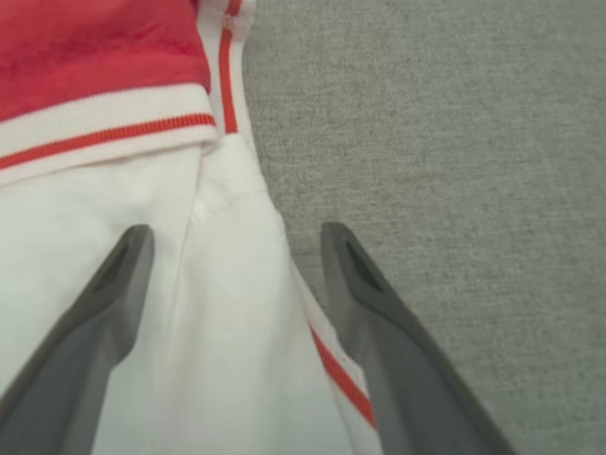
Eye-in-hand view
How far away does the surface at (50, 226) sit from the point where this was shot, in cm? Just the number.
9.8
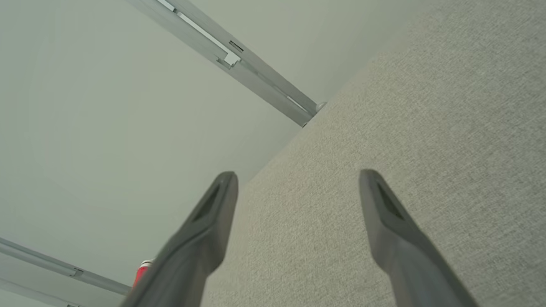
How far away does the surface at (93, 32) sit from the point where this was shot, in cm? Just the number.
61.0
